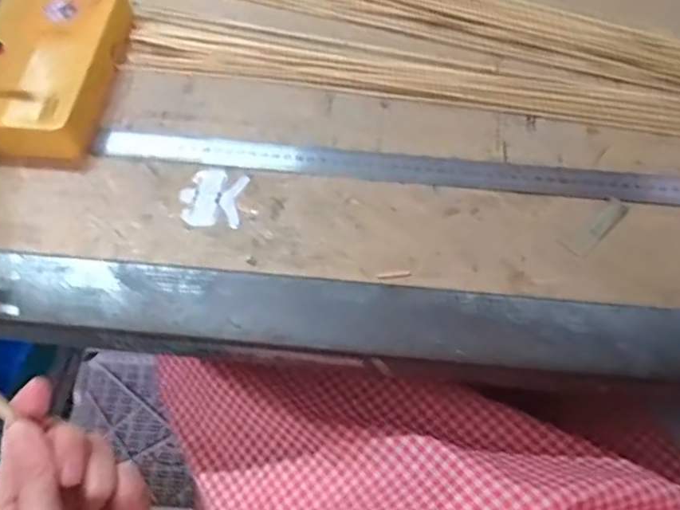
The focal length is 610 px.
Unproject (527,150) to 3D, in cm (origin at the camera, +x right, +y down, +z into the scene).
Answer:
(16.0, -9.0, 51.9)

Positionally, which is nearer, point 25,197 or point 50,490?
point 50,490

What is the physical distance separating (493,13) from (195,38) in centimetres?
28.7

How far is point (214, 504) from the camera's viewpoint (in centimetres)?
53.7

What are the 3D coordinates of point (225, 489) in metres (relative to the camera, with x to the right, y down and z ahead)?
(-0.101, 0.207, 0.540)

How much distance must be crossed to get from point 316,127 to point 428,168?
4.11 inches

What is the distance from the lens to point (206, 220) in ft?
1.601

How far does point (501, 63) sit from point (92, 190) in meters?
0.381

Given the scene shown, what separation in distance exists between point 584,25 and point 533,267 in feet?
0.892

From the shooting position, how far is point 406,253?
1.533ft

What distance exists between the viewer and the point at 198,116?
21.28 inches

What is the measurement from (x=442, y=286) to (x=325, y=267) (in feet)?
0.295

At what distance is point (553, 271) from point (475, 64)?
21.8 cm

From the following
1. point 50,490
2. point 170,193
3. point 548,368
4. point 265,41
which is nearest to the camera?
point 50,490

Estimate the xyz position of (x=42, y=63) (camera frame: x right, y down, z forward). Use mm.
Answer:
(-250, -161, 519)

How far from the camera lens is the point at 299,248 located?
0.476 meters

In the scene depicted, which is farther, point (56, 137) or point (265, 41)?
point (265, 41)

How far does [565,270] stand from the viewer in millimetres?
465

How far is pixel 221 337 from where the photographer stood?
0.438 meters

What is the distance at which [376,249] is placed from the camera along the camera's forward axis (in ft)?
1.547

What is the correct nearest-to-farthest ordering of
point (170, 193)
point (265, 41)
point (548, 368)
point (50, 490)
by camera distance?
1. point (50, 490)
2. point (548, 368)
3. point (170, 193)
4. point (265, 41)

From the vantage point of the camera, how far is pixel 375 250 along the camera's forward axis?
471mm

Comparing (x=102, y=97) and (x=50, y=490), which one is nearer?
(x=50, y=490)
